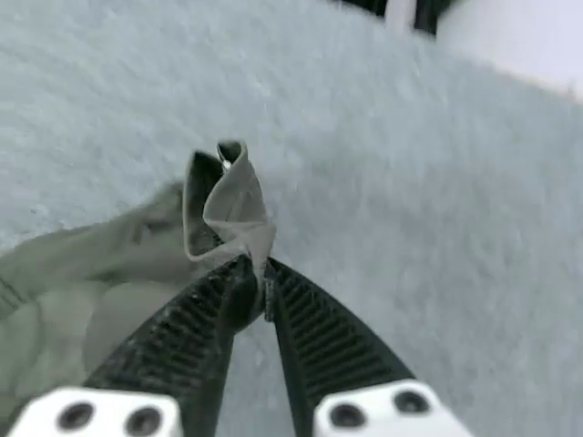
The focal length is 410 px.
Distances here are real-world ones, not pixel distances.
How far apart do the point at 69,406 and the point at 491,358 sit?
0.356 metres

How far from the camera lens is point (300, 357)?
92 millimetres

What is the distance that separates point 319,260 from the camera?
33.5cm

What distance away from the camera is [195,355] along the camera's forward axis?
9.2cm

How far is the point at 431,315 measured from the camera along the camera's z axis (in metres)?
0.344

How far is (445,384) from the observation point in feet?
1.105

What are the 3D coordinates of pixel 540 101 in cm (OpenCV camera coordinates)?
(24.6, -10.7, 40.2)

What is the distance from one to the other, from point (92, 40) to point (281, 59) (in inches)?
6.16

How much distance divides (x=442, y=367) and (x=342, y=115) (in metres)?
0.227

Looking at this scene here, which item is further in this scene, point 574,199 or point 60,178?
point 574,199

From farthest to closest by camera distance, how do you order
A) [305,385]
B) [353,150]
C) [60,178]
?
1. [353,150]
2. [60,178]
3. [305,385]

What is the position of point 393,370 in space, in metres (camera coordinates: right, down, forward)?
(0.022, 0.033, 0.086)

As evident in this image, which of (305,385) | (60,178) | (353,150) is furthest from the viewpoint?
(353,150)

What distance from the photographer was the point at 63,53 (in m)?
0.334

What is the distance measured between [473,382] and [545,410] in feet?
0.233

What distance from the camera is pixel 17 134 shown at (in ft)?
1.037

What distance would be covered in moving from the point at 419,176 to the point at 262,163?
13.9cm

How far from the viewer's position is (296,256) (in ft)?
1.087

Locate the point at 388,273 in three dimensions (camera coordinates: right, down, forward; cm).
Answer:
(8.5, 5.1, 34.4)

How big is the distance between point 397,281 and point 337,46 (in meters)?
0.214

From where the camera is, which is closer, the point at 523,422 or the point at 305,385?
the point at 305,385

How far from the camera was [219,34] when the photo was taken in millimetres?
358
